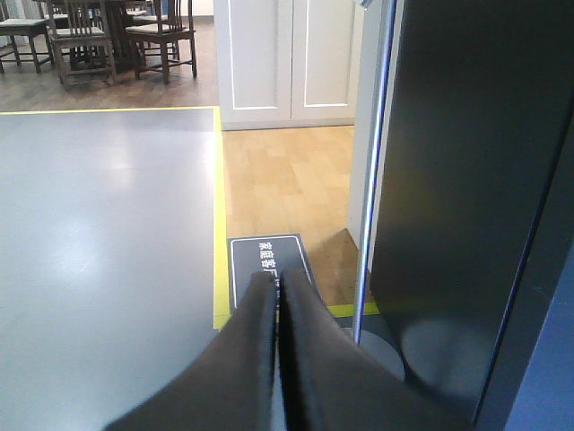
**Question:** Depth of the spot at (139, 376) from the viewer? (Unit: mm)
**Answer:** 1224 mm.

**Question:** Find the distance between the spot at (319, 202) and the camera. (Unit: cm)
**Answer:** 203.1 cm.

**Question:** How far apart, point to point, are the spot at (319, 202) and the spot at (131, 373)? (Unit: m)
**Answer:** 1.104 m.

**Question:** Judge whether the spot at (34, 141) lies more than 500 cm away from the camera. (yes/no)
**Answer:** No.

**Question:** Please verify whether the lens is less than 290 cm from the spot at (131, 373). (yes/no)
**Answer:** Yes.

